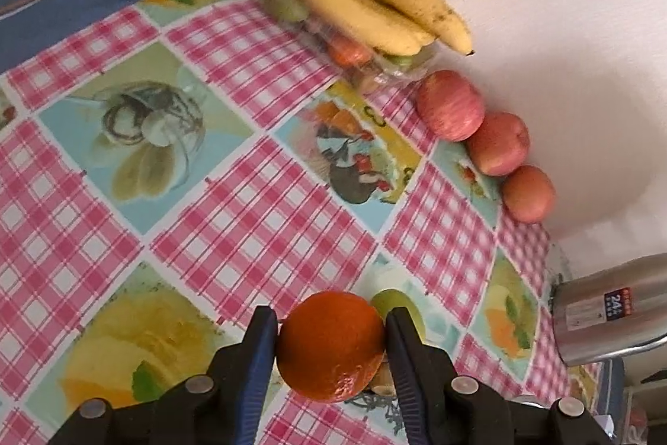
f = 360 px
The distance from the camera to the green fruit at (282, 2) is 30 centimetres.
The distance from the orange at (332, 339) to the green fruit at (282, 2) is 31 centimetres.
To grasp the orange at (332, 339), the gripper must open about 3 centimetres.
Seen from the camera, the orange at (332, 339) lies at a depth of 10 centimetres.
